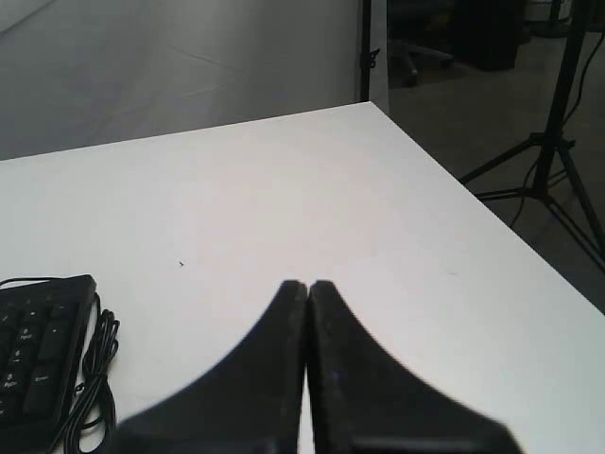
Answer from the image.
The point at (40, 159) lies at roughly 58.5 cm from the camera.
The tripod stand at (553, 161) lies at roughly 123.7 cm from the camera.
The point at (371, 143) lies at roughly 55.9 cm from the camera.
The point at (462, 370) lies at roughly 28.7 cm from the camera.
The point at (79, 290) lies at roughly 33.6 cm from the camera.
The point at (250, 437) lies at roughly 5.1 cm from the camera.
